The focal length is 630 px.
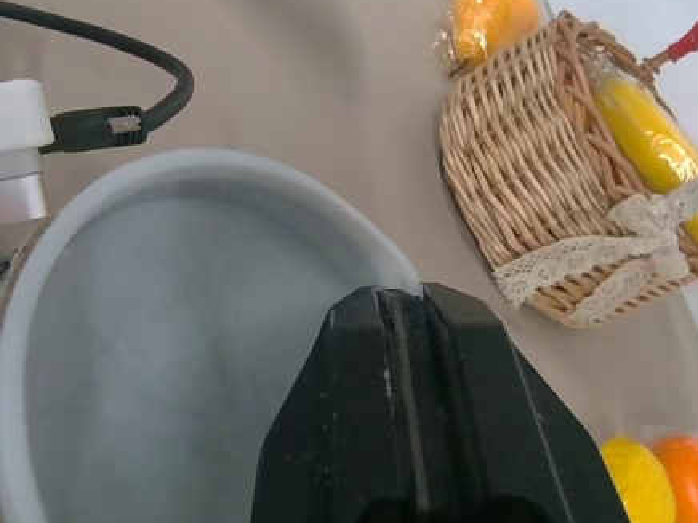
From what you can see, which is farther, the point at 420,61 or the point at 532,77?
the point at 420,61

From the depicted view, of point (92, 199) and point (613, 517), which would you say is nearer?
point (613, 517)

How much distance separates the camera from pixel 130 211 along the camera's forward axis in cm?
9.1

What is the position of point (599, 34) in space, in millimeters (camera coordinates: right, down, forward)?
(175, -159, 435)

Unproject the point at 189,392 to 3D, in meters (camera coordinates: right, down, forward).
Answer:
(-0.025, 0.021, 0.101)

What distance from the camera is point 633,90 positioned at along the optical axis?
415mm

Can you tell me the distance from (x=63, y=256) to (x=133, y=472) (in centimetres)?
3.3

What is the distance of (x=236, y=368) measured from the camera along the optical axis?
0.346 ft

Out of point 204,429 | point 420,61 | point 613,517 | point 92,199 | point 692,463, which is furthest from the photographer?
point 420,61

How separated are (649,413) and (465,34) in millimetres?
312

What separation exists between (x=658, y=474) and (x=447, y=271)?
159 mm

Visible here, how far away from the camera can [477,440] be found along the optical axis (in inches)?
2.39

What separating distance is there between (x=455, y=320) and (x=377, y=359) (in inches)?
0.47

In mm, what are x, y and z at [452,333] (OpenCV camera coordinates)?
(12, 8, 73)

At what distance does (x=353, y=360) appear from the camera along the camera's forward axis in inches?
2.72

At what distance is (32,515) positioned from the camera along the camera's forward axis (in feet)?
0.199

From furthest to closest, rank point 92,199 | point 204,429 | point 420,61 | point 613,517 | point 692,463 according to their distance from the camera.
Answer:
point 420,61
point 692,463
point 204,429
point 92,199
point 613,517

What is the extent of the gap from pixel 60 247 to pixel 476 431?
0.051 metres

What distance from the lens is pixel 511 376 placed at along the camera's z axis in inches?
2.66

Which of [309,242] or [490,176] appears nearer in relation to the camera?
[309,242]

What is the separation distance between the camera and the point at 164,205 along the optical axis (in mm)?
94

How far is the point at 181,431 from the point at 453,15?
0.468m

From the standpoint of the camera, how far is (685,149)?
378 millimetres
